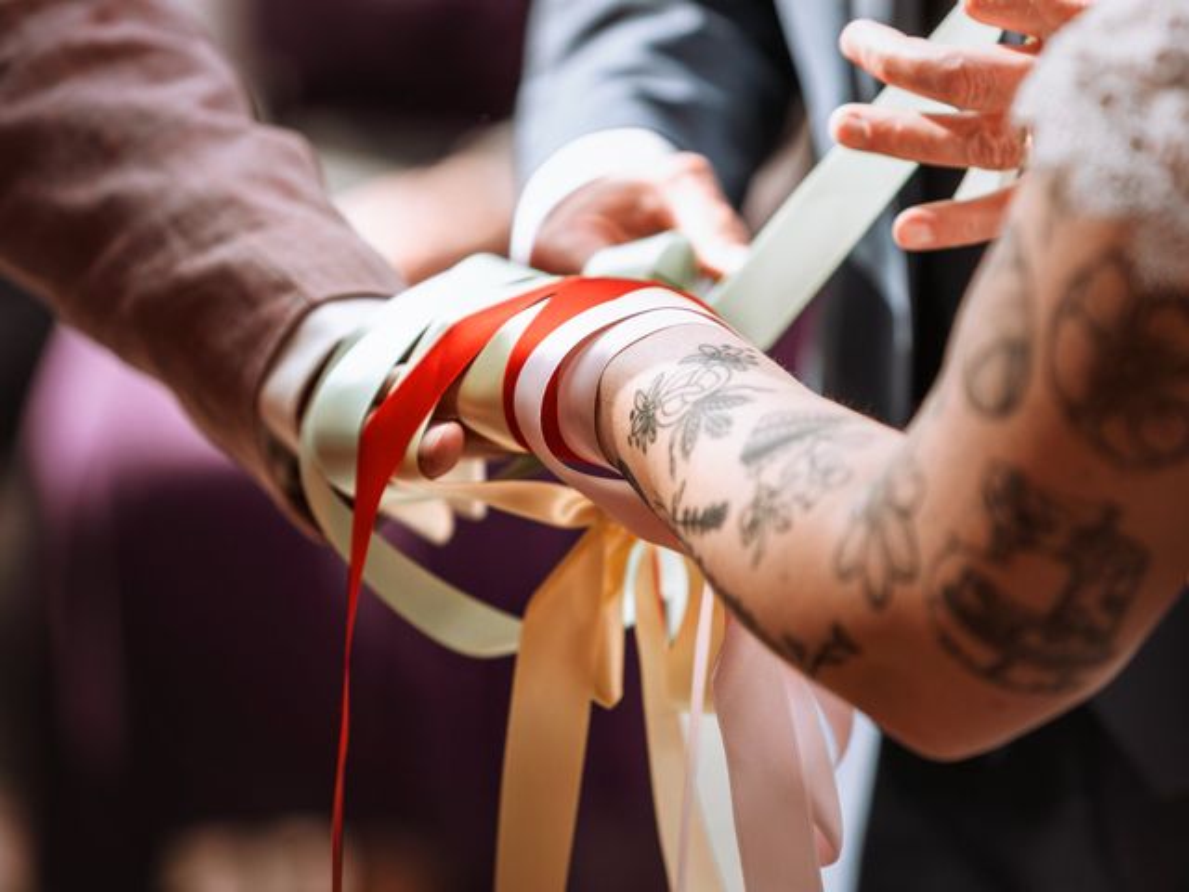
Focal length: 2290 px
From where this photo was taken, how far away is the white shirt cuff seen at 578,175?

approximately 1.081 metres

